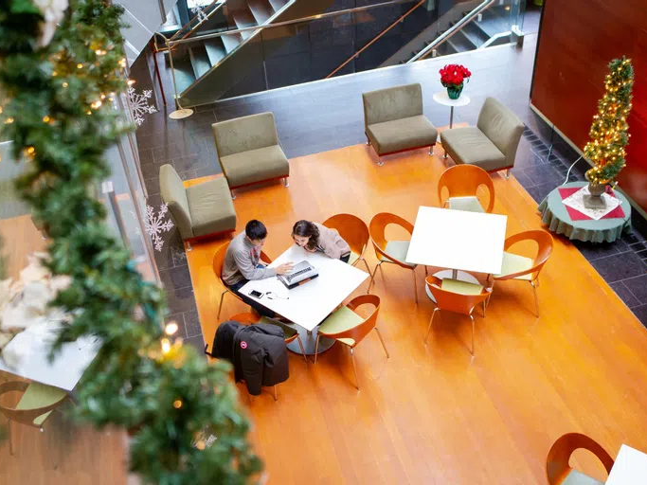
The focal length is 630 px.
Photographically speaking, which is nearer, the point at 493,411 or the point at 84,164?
the point at 84,164

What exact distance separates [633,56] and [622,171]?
1.38 metres

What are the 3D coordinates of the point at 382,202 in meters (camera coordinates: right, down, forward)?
(0.77, -0.53, 8.21)

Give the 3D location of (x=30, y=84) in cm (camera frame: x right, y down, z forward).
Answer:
(-88, -47, 186)

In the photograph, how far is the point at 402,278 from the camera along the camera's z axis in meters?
7.14

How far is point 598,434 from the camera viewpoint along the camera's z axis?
5.52m

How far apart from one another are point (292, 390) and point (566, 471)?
2.50 metres

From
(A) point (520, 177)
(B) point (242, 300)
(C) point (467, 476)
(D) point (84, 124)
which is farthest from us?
(A) point (520, 177)

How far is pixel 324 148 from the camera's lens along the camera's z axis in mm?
9354

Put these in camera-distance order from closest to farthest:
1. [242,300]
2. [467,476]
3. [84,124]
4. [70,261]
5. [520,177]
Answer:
[70,261] < [84,124] < [467,476] < [242,300] < [520,177]

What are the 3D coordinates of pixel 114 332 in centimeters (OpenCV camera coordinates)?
(-48, 21, 143)

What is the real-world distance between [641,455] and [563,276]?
2.73m

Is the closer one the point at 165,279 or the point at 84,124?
the point at 84,124

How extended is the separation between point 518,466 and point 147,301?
4.64m

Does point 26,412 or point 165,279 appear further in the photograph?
point 165,279

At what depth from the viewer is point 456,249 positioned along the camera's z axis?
20.9 ft

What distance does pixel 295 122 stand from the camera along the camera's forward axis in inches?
394

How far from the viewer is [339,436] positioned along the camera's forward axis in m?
5.64

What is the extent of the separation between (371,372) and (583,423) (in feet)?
6.34

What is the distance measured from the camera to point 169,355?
5.00 feet

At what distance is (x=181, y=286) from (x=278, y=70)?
4961 millimetres

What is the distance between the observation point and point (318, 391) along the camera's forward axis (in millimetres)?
6008

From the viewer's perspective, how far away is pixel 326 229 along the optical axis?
6302mm
